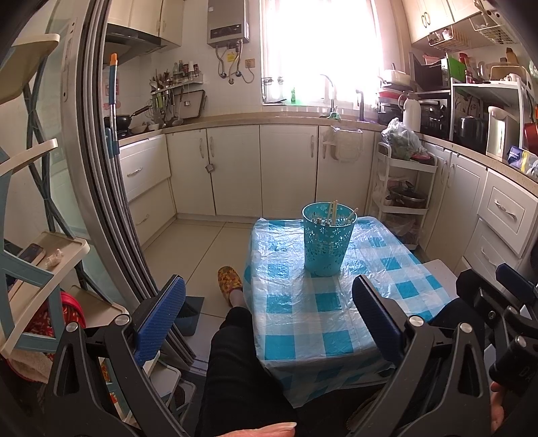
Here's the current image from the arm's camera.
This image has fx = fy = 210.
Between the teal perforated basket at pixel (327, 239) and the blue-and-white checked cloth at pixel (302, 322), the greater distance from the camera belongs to the teal perforated basket.
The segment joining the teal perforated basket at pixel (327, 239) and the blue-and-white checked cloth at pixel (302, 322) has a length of 0.187 metres.
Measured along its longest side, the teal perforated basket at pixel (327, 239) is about 0.192 metres.
